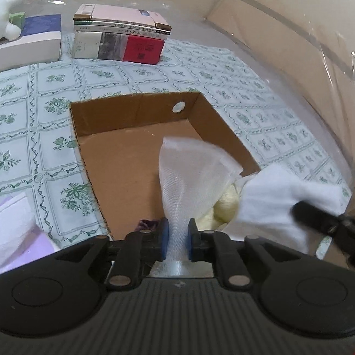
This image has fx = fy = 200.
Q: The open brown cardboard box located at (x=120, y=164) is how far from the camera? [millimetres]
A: 270 millimetres
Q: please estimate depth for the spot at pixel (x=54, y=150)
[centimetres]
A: 24 centimetres
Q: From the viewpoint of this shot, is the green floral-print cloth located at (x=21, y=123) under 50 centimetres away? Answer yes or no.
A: Yes
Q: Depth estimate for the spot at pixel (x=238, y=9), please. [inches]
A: 41 inches
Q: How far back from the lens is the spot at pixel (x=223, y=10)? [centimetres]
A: 113 centimetres
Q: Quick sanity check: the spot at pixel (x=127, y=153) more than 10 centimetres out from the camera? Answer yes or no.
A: Yes
